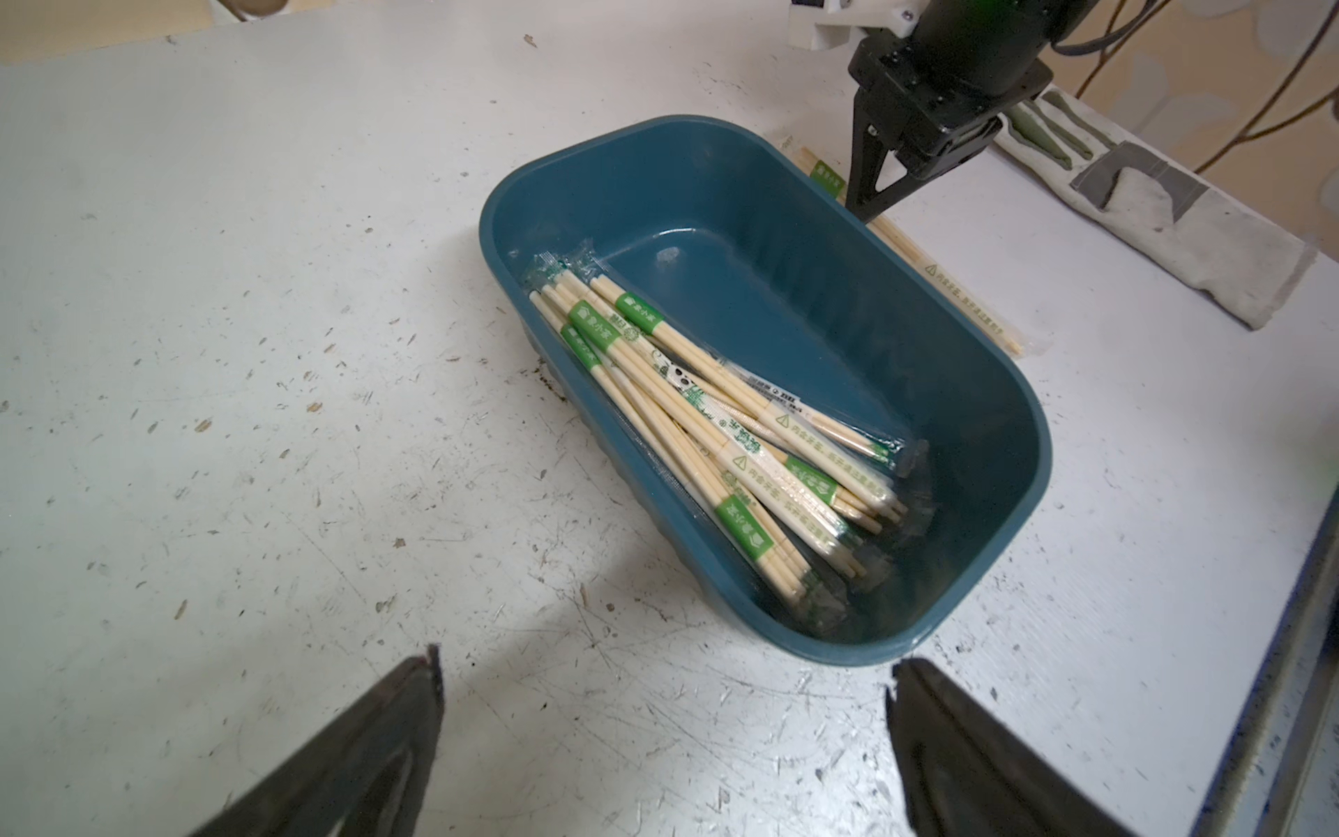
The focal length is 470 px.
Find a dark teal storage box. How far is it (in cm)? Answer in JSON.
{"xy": [704, 216], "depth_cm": 31.4}
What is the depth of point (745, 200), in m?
0.295
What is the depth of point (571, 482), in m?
0.223
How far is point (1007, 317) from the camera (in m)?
0.314
